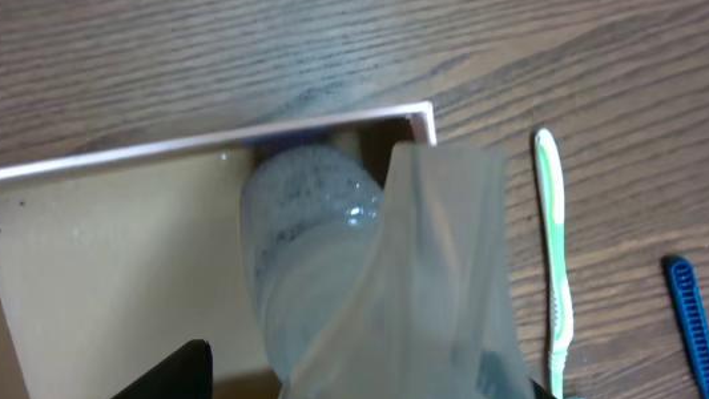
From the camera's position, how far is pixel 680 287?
24.5 centimetres

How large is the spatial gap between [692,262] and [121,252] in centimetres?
31.1

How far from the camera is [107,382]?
8.15 inches

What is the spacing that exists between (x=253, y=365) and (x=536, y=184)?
17.6 cm

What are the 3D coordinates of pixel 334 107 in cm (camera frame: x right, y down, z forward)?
(-1.0, -4.5, 21.2)

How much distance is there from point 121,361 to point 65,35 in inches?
6.11

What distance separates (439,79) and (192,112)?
12.1 cm

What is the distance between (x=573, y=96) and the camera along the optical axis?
9.07 inches

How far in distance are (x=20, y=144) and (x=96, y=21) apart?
0.215 feet

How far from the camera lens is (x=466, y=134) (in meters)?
0.22

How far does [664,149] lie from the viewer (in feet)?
0.79

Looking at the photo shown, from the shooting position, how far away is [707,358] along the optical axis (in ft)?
0.82

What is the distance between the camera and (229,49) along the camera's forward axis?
0.661ft

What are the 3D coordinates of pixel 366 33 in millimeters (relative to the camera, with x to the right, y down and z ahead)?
(6, -80, 211)

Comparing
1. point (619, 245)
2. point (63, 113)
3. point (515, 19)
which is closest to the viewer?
point (63, 113)

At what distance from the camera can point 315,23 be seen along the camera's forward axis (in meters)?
0.21

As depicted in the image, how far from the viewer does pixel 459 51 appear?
0.717ft

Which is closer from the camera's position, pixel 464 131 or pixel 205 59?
pixel 205 59

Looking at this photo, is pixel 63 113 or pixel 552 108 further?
pixel 552 108

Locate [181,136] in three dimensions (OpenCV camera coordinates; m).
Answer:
(-0.082, -0.030, 0.202)

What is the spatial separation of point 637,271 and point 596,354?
0.173 ft

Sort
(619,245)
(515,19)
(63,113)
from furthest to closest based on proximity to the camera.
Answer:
(619,245) > (515,19) > (63,113)

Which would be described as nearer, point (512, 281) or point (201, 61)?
point (201, 61)
